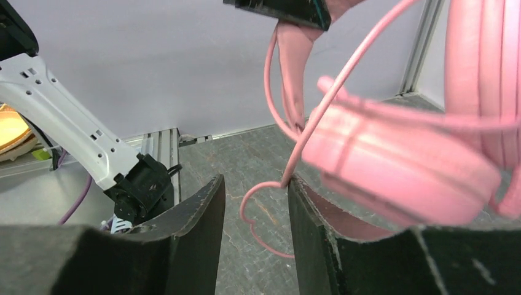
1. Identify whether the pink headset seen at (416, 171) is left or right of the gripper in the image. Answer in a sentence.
To center on the pink headset seen at (416, 171), the arm must translate right.
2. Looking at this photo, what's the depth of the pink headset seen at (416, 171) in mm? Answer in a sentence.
From the viewpoint of this photo, the pink headset seen at (416, 171) is 123 mm away.
